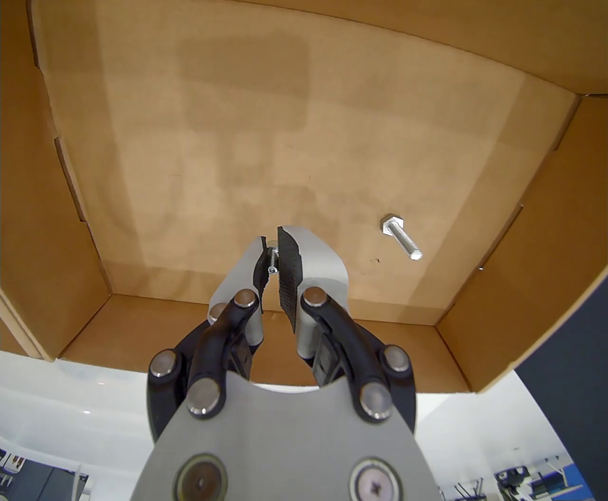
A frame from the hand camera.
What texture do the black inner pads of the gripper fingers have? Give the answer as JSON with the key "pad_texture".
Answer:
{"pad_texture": "ridged"}
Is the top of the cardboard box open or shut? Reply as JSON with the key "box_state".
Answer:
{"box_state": "open"}
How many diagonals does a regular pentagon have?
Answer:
Five diagonals
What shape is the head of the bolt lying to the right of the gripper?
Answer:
The head of the bolt is hexagonal.
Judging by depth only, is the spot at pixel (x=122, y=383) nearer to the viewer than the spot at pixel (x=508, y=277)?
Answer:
No.
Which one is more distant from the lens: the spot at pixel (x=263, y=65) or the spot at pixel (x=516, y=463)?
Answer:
I think the spot at pixel (x=516, y=463).
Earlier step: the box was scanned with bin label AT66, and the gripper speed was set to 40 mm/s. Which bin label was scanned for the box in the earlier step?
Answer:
Bin label AT66
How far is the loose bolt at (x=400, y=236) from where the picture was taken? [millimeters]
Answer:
About 141 mm from the camera.
